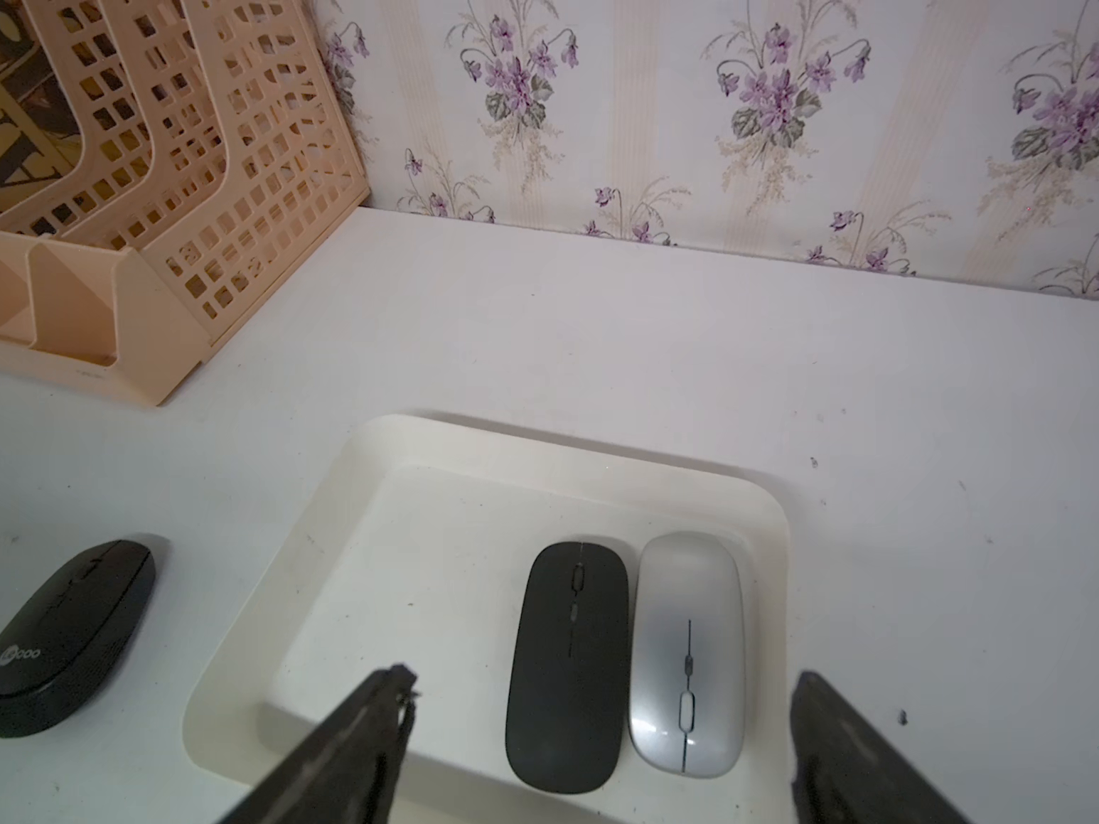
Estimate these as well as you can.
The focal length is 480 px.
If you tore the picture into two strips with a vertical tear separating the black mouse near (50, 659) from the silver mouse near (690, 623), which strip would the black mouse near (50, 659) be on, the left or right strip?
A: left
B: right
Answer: A: left
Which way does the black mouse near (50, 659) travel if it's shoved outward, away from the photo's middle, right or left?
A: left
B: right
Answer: A: left
